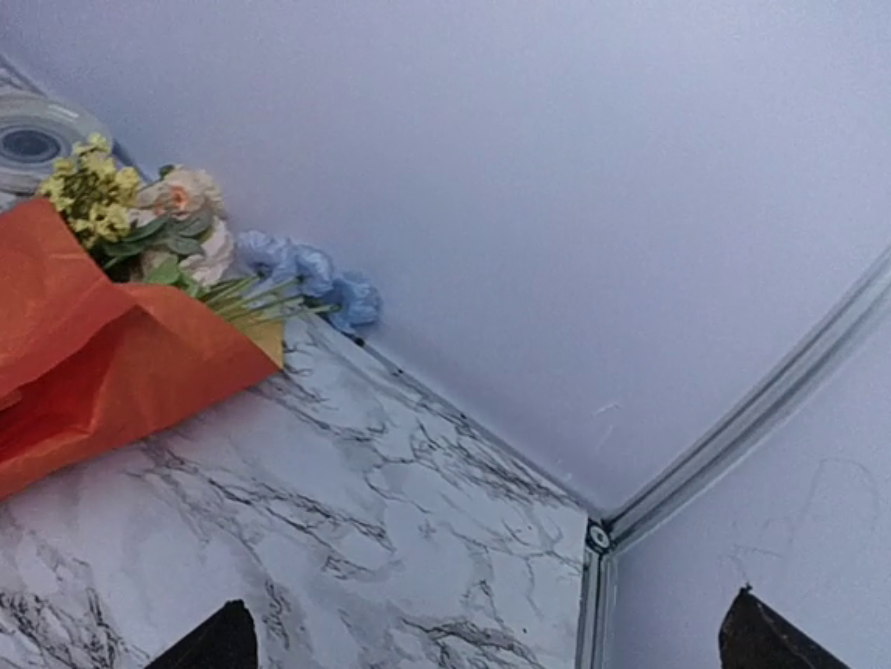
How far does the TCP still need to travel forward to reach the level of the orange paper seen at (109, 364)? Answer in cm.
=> about 12.4 cm
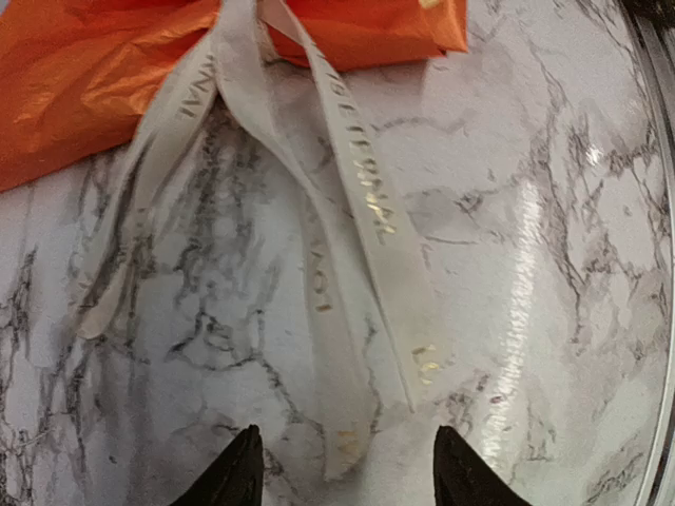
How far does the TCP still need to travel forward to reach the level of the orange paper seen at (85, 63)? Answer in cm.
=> about 14.0 cm
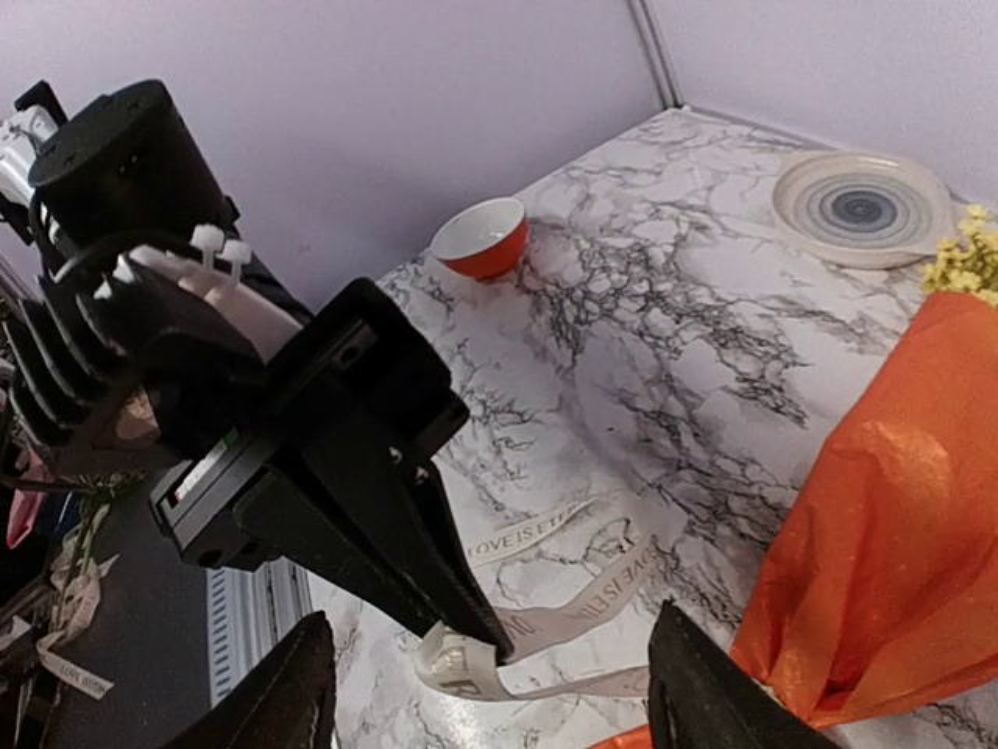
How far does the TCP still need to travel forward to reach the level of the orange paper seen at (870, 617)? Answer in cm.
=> about 6.7 cm
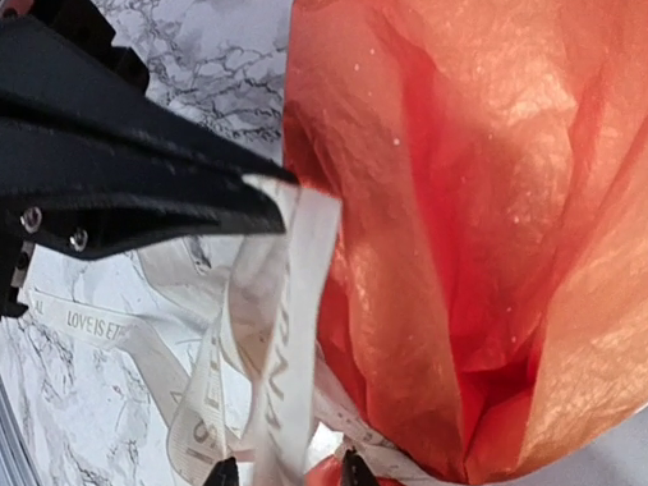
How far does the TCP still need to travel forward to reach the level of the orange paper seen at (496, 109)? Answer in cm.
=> about 5.1 cm
